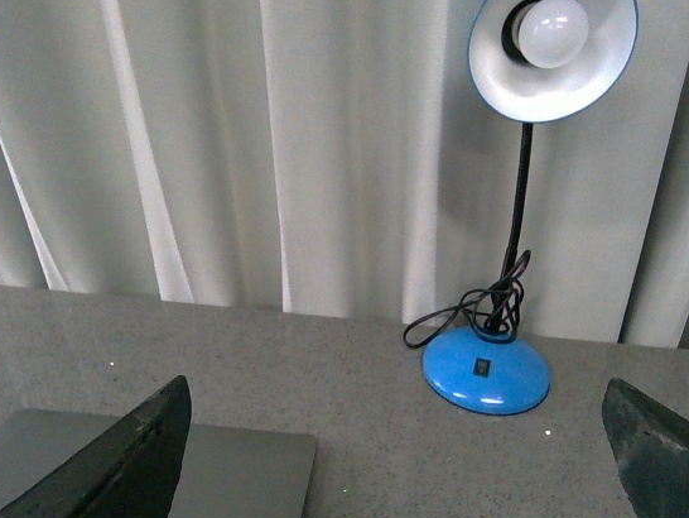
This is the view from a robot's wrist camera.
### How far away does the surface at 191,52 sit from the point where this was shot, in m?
Looks like 0.547m.

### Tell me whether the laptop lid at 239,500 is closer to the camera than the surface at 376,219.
Yes

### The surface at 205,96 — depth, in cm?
Somewhere near 57.6cm.

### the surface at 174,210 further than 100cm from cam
No

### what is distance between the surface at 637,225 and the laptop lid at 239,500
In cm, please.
Close to 48.2cm.

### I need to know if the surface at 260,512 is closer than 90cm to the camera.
Yes

